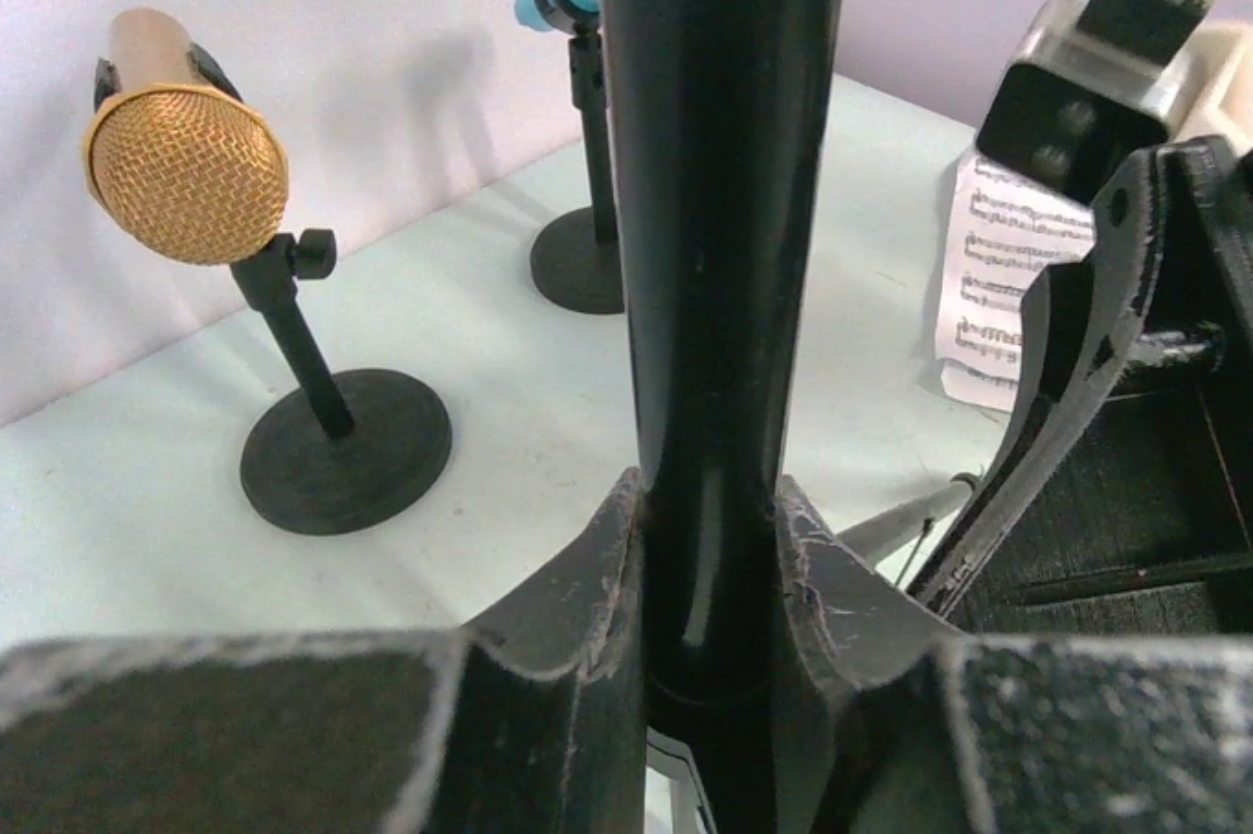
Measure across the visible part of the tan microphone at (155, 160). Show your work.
Real span: about 4.5 cm
Edges: (102, 206), (232, 96)
Span in the image = sqrt((232 - 102)^2 + (206 - 96)^2) = 170 px
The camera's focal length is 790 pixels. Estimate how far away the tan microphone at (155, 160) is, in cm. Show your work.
Depth = focal length * real span / span in the image = 790 * 4.5 / 170 = 20.9 cm
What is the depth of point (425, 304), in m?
0.536
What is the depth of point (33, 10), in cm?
38.1
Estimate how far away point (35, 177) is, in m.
0.415
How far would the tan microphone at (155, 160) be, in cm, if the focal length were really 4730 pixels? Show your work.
Depth = focal length * real span / span in the image = 4730 * 4.5 / 170 = 125.2 cm
